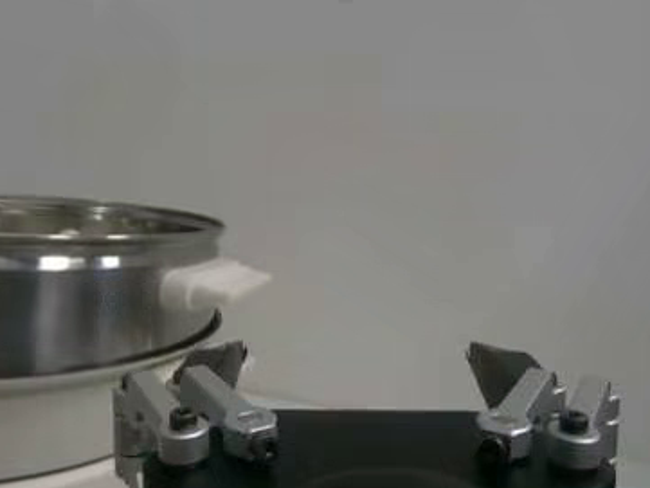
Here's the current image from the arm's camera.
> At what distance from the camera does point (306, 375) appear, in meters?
The camera is 0.705 m from point (306, 375).
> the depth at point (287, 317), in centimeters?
Somewhere near 70.4 cm.
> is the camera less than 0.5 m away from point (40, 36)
no
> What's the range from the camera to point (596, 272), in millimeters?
About 618 mm from the camera.
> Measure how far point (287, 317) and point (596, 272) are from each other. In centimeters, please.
Roughly 34.6 cm in a straight line.
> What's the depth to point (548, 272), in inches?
It's 24.8 in away.
